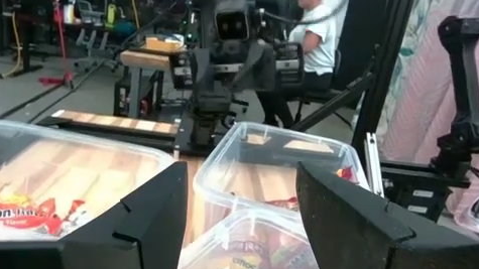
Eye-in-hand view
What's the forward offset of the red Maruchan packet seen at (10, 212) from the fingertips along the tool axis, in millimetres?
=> 154 millimetres
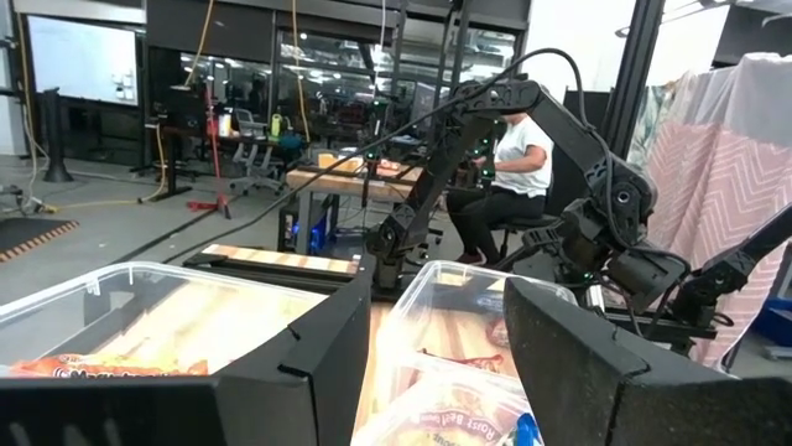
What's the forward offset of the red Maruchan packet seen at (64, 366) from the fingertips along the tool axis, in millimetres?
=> 120 millimetres
